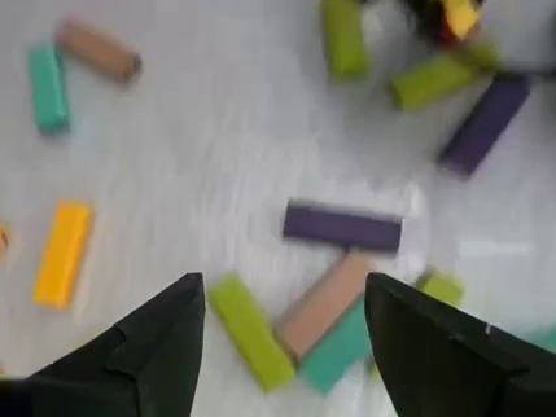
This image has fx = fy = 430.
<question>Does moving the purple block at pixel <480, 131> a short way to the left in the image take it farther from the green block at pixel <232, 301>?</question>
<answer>No</answer>
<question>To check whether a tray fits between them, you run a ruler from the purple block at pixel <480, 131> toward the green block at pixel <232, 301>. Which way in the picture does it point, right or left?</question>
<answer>Left</answer>
